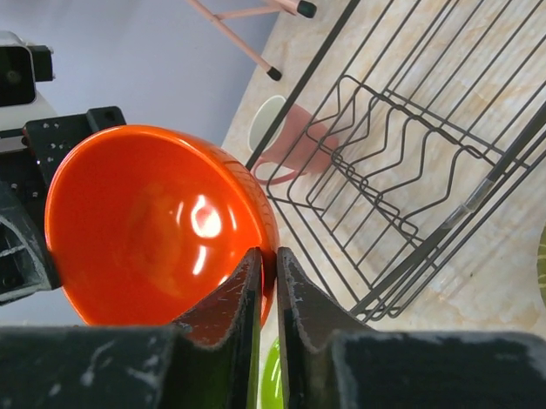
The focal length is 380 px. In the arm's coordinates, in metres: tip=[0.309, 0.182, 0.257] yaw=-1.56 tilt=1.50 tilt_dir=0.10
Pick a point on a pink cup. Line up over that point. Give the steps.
Pink cup: pixel (294, 152)
Going straight down, the gripper lands at: (270, 254)
Error right in the picture ~ -0.156 m, after correcting for the viewing angle (in raw pixels, the point is right of the landing spot)
Error up in the picture ~ 0.252 m
Picture right, in the arm's axes = (cos(yaw), sin(yaw)) = (cos(-1.56), sin(-1.56)) = (0.011, -1.000)
Picture up, in the arm's axes = (-sin(yaw), cos(yaw)) = (1.000, 0.011)
Move = error right * picture right + error up * picture up = -0.156 * (0.011, -1.000) + 0.252 * (1.000, 0.011) = (0.250, 0.159) m
Goal = tip + move = (0.309, 0.182) + (0.250, 0.159) = (0.559, 0.341) m
Distance to move = sqrt(0.250**2 + 0.159**2) = 0.296 m
Lined up before moving (within 0.02 m)? 0.296 >= 0.02, so no
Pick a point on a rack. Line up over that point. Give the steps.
Rack: pixel (479, 71)
Going straight down, the gripper lands at: (270, 254)
Error right in the picture ~ 0.055 m
Error up in the picture ~ 0.258 m
Picture right, in the arm's axes = (cos(yaw), sin(yaw)) = (cos(-1.56), sin(-1.56)) = (0.011, -1.000)
Picture up, in the arm's axes = (-sin(yaw), cos(yaw)) = (1.000, 0.011)
Move = error right * picture right + error up * picture up = 0.055 * (0.011, -1.000) + 0.258 * (1.000, 0.011) = (0.259, -0.052) m
Goal = tip + move = (0.309, 0.182) + (0.259, -0.052) = (0.568, 0.130) m
Distance to move = sqrt(0.259**2 + (-0.052)**2) = 0.264 m
Lined up before moving (within 0.02 m)? 0.264 >= 0.02, so no
